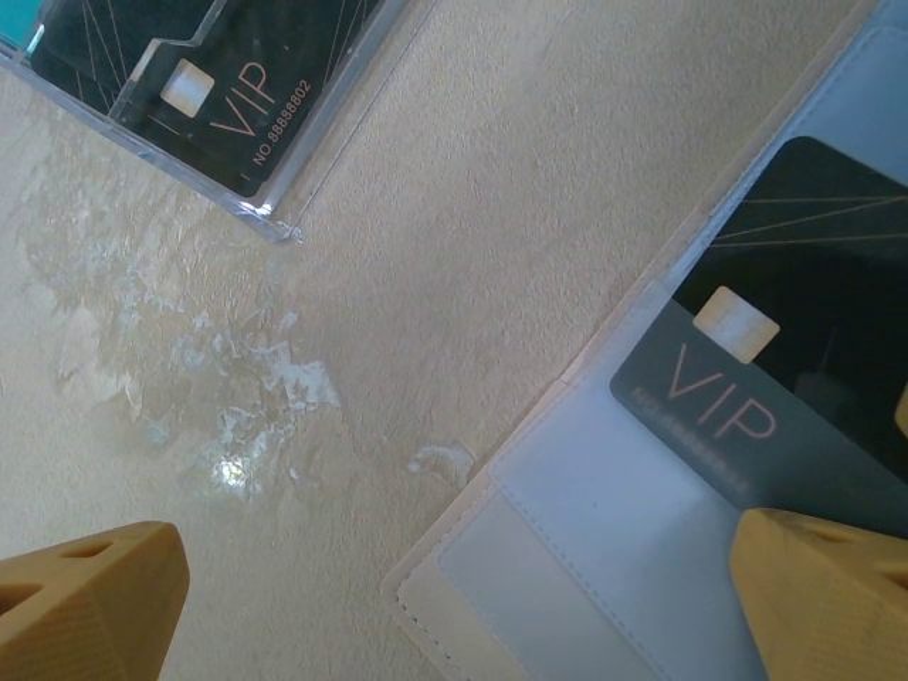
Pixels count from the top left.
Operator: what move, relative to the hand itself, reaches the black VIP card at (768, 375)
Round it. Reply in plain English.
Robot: Your fingertips get to the black VIP card at (768, 375) if you move the hand 0.06 m right, 0.02 m up and 0.02 m forward.
